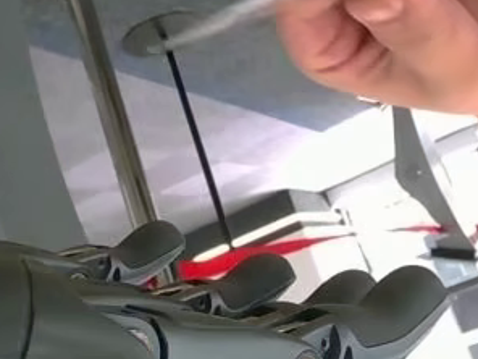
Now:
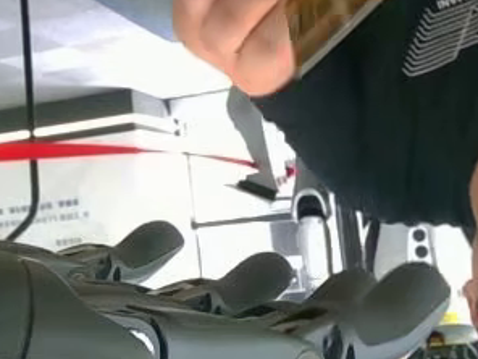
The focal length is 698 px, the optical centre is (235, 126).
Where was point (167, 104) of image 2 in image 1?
[325, 196]
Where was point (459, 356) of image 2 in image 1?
out of view
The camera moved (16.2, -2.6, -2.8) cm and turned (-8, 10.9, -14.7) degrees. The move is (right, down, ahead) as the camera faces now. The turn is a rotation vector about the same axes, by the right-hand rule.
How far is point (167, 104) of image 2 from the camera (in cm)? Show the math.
In image 1: (325, 196)
Lens distortion: small
With the camera's turn undone = (325, 196) rotated by (8, -10.9, 14.7) degrees = (185, 102)
Parallax in x = 185 - 167 = 18 px
Pixels from centre = 185 - 235 = -50 px
Depth = (focal length * move right - pixels from centre * move ahead) / parallax = (698 * 16.2 - (-50) * (-2.8)) / 18 = (11307.6 - 140) / 18 = 11167.6 / 18 = 620.4 cm
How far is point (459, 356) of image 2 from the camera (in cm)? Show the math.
In image 1: out of view, so can't triangulate
Estimated depth: about 180.2 cm
